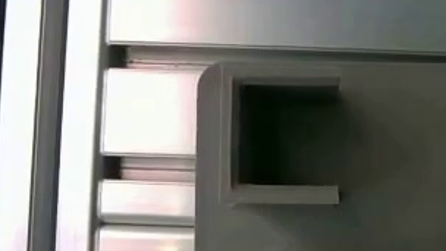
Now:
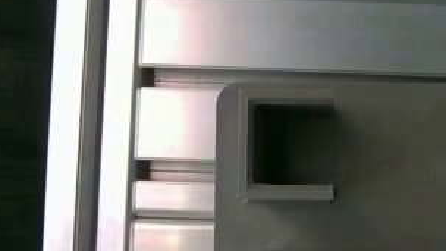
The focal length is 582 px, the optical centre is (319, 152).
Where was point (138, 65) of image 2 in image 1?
[105, 42]
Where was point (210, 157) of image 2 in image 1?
[191, 152]
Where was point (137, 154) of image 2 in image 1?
[103, 149]
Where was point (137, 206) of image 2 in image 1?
[103, 210]
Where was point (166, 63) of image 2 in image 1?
[139, 41]
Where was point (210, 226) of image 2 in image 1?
[190, 235]
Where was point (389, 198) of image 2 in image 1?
[404, 202]
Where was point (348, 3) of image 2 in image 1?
out of view
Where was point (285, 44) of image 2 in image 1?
[280, 18]
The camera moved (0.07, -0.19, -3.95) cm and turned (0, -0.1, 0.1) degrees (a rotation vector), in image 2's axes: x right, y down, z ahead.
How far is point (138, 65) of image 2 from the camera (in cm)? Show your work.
Same point in image 1: (105, 42)
Lens distortion: small
Corrected for the turn = (105, 42) rotated by (0, 0.1, -0.1) degrees = (106, 42)
Shift in x = 106 - 138 = -32 px
Pixels from centre = 106 - 319 = -213 px
Depth = (focal length · move right - pixels from centre · move ahead) / shift = (582 · 0.07 - (-213) · (-3.95)) / (-32) = (40.74 - 841.35) / (-32) = -800.61 / (-32) = 25.0 cm
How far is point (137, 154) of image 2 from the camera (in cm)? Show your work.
Same point in image 1: (103, 149)
Lens distortion: small
Corrected for the turn = (103, 149) rotated by (0, 0.1, -0.1) degrees = (104, 149)
Shift in x = 104 - 137 = -33 px
Pixels from centre = 104 - 319 = -215 px
Depth = (focal length · move right - pixels from centre · move ahead) / shift = (582 · 0.07 - (-215) · (-3.95)) / (-33) = (40.74 - 849.25) / (-33) = -808.51 / (-33) = 24.5 cm
